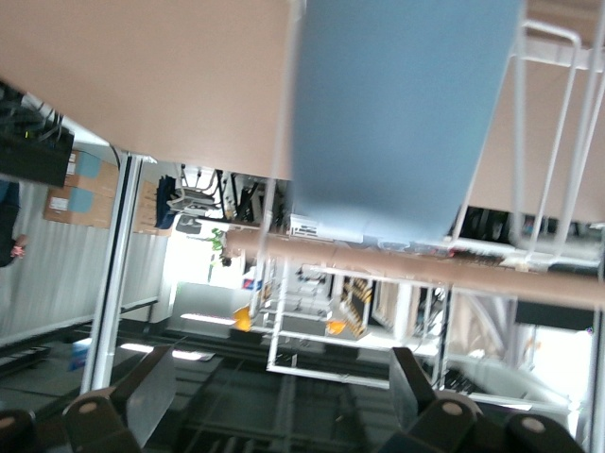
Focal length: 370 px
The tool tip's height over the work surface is 229 millimeters.
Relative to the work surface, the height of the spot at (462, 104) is 91 millimeters.
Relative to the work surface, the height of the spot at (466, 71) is 73 millimeters.
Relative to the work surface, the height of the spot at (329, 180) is 138 millimeters.
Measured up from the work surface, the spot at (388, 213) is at 150 millimeters.
